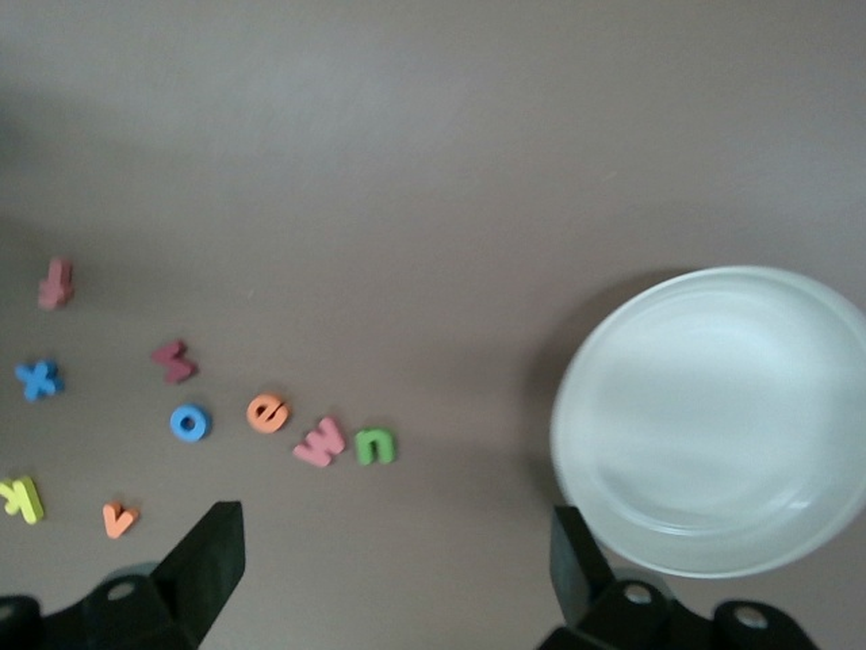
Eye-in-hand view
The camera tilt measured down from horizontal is 79°.
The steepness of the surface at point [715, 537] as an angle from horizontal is 18°.
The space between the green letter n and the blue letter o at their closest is 10.2 cm.
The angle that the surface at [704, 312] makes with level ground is 9°.
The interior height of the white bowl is 1.8 cm.
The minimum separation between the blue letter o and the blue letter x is 8.0 cm.
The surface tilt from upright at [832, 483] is 64°.
